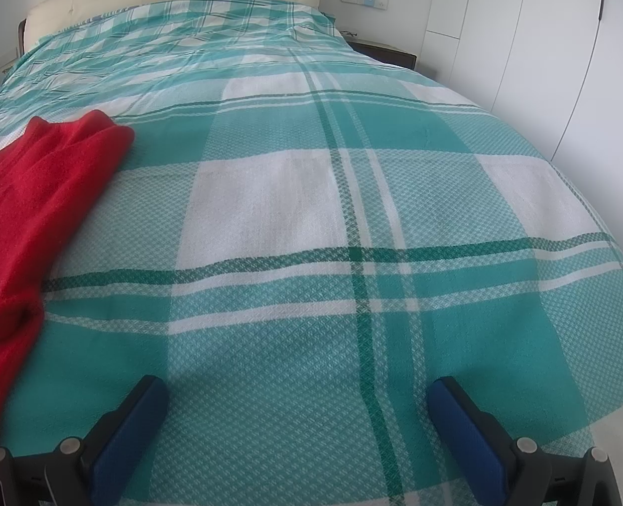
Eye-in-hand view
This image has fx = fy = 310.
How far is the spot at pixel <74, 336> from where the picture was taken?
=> 0.095 metres
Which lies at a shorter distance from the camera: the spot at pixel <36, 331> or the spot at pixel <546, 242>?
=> the spot at pixel <36, 331>
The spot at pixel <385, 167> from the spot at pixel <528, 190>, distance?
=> 0.095 metres
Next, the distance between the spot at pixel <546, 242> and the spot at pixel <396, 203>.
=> 0.088 metres
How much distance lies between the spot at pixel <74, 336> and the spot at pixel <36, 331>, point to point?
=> 0.020 metres
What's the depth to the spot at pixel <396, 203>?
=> 0.144 metres
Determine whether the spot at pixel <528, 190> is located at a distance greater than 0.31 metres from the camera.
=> no
